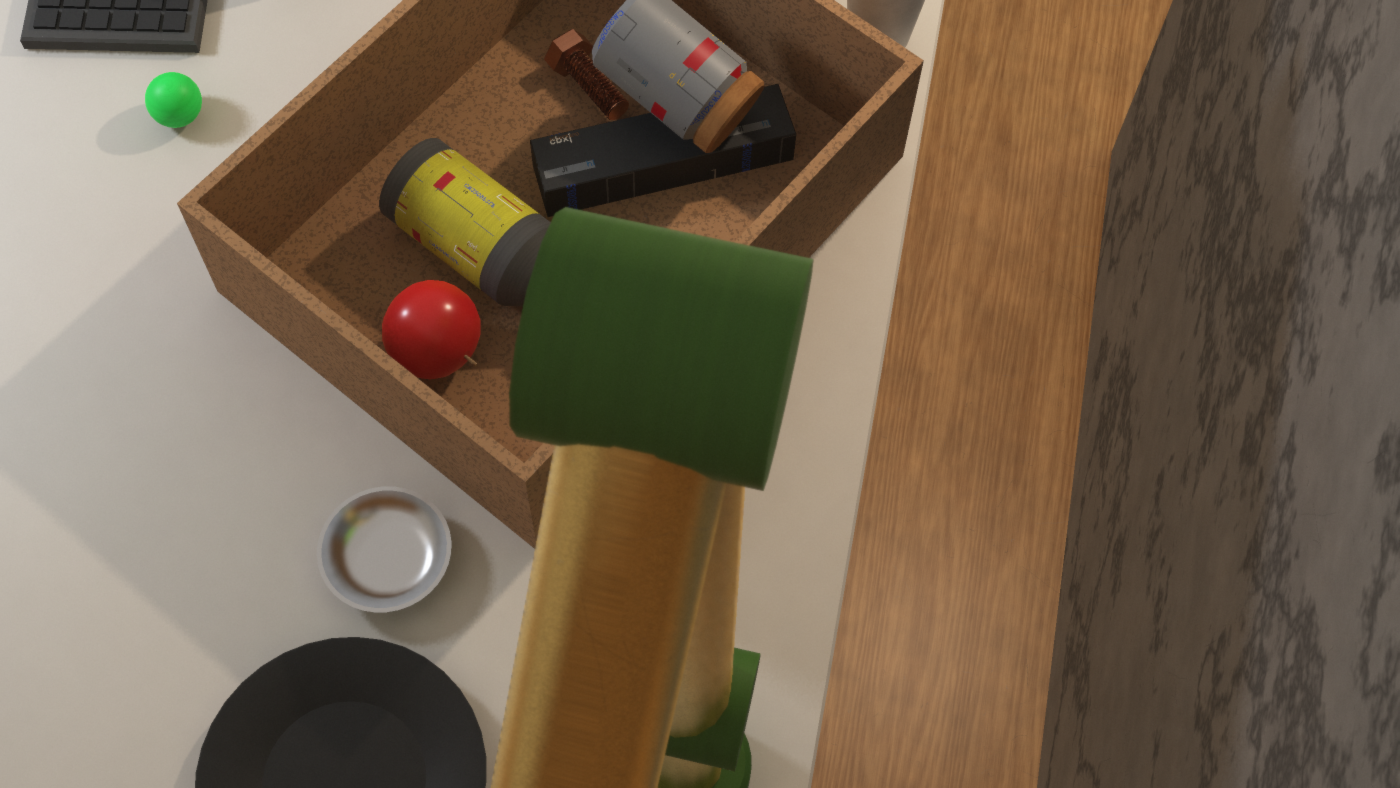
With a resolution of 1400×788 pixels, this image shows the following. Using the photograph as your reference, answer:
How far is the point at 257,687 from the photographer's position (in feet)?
3.825

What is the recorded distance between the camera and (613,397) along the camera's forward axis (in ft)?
1.597

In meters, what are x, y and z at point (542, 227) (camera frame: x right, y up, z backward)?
(-0.106, 0.112, -1.253)

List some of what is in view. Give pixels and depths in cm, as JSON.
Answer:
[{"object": "box", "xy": [654, 156], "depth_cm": 130.8}, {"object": "ball", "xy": [173, 99], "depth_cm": 132.4}]

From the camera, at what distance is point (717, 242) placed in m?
0.507

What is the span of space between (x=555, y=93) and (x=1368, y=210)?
575mm

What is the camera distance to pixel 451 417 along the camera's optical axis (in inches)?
44.53

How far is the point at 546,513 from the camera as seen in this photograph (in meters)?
0.524

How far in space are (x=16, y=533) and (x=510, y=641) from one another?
0.335 meters

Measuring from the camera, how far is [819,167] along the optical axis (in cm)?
121.1

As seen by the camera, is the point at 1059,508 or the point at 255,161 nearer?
the point at 255,161

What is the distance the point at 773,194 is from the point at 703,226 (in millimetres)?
57

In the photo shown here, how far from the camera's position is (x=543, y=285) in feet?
1.592

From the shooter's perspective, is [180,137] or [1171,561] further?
[1171,561]

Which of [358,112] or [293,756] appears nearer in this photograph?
[293,756]

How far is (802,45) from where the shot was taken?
1.321 m

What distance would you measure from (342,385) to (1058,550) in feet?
3.938

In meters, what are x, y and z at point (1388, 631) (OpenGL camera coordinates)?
(0.368, -0.127, -0.991)
